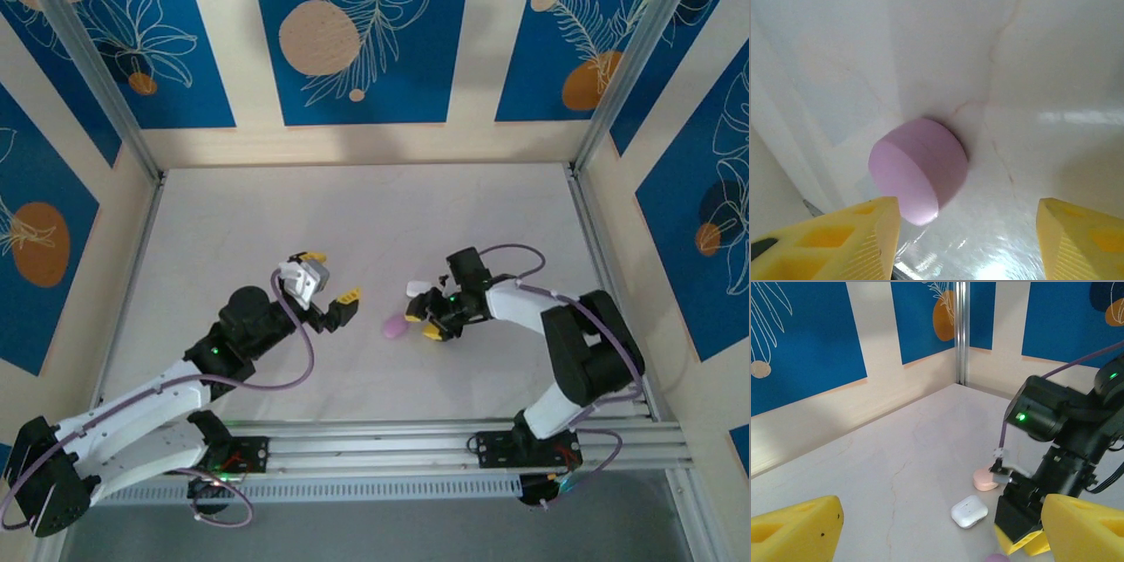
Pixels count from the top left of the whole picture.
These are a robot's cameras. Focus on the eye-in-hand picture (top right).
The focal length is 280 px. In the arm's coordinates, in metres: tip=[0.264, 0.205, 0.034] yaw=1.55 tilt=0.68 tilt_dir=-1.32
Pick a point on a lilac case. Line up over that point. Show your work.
Lilac case: at (920, 170)
Where the gripper would land: (1004, 171)
Offset right in the image ≈ -0.020 m
Offset up in the image ≈ 0.008 m
Image right, in the arm's axes = (cos(yaw), sin(yaw)) = (cos(1.55), sin(1.55)) = (0.021, 1.000)
Image up, in the arm's axes = (-sin(yaw), cos(yaw)) = (-1.000, 0.021)
Move = offset right × image right + offset up × image up = -0.020 × (0.021, 1.000) + 0.008 × (-1.000, 0.021) = (-0.008, -0.020) m
New position = tip + move = (0.264, 0.205) + (-0.008, -0.020) = (0.256, 0.185) m
Distance to move = √((-0.008)² + (-0.020)²) = 0.022 m
Lined up before the move (within 0.02 m)? 0.022 ≥ 0.02, so no
